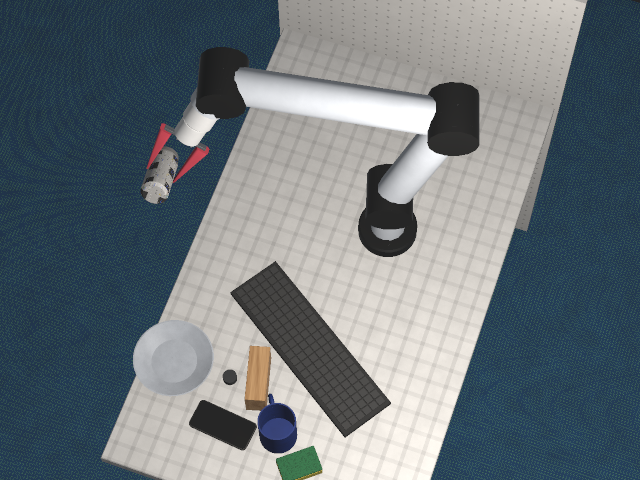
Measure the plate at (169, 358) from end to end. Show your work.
Actual size ≈ 18.0 cm
Edges: (133, 358), (213, 358)
Size in the image = 213 − 133 = 80 px
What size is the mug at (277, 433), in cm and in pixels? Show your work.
Actual size ≈ 11.1 cm
Edges: (277, 403), (277, 453)
Size in the image = 453 − 403 = 50 px
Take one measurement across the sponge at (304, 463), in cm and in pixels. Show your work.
Actual size ≈ 8.7 cm
Edges: (280, 472), (318, 459)
Size in the image = √((318 − 280)² + (472 − 459)²) = 40 px
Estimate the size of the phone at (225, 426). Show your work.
Actual size ≈ 13.8 cm
Edges: (194, 412), (250, 437)
Size in the image = √((250 − 194)² + (437 − 412)²) = 61 px
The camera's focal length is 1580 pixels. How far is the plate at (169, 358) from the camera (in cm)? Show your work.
Distance from the camera = focal length × actual size / size in the image = 1580 × 18.0 / 80 = 355.5 cm
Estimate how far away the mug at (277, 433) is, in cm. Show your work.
Distance from the camera = focal length × actual size / size in the image = 1580 × 11.1 / 50 = 350.8 cm
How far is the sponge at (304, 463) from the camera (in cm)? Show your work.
Distance from the camera = focal length × actual size / size in the image = 1580 × 8.7 / 40 = 343.6 cm
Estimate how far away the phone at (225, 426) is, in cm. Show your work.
Distance from the camera = focal length × actual size / size in the image = 1580 × 13.8 / 61 = 357.4 cm
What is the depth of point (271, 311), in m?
3.61
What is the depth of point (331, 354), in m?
3.56
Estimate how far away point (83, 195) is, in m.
4.53
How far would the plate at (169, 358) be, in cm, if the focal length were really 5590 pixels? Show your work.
Distance from the camera = focal length × actual size / size in the image = 5590 × 18.0 / 80 = 1257.8 cm
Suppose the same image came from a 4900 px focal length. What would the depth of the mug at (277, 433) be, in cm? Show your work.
Distance from the camera = focal length × actual size / size in the image = 4900 × 11.1 / 50 = 1087.8 cm
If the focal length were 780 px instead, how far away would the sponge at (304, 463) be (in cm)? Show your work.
Distance from the camera = focal length × actual size / size in the image = 780 × 8.7 / 40 = 169.6 cm
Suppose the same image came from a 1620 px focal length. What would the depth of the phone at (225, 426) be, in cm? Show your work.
Distance from the camera = focal length × actual size / size in the image = 1620 × 13.8 / 61 = 366.5 cm
